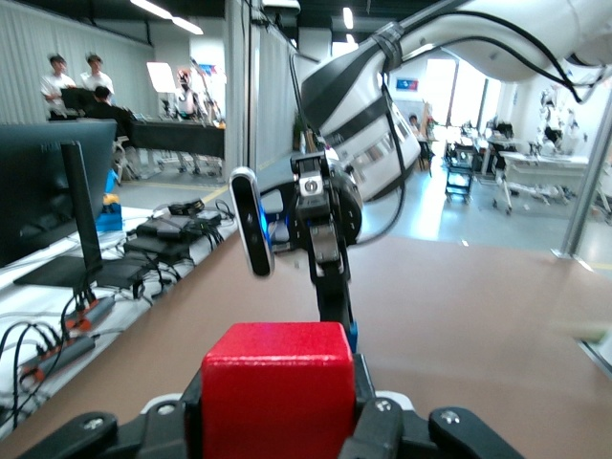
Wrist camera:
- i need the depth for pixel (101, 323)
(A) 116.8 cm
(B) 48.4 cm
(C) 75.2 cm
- (C) 75.2 cm
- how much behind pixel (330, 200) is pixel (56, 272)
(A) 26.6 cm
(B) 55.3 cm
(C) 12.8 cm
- (B) 55.3 cm
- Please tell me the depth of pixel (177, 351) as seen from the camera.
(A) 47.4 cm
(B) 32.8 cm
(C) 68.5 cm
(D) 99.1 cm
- (C) 68.5 cm
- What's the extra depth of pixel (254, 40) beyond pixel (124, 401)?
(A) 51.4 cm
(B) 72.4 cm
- (B) 72.4 cm
